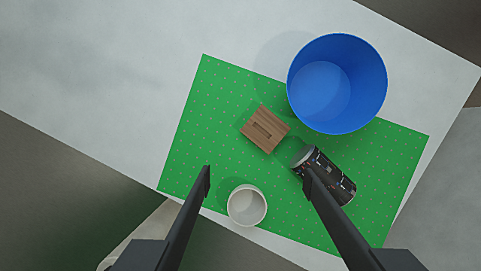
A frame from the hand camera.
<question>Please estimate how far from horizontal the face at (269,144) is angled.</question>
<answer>Approx. 0°</answer>
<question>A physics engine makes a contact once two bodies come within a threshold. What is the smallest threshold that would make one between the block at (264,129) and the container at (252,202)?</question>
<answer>Approx. 7.3 cm</answer>
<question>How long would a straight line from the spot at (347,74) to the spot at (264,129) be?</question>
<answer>Approx. 20.5 cm</answer>
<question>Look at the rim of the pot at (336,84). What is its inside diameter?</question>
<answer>Approx. 17.0 cm</answer>
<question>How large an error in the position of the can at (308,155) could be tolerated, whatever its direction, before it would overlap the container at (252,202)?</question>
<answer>Approx. 7.7 cm</answer>
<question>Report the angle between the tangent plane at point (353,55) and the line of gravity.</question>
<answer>Approx. 16°</answer>
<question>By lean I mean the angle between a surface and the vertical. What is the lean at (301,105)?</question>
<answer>Approx. 90°</answer>
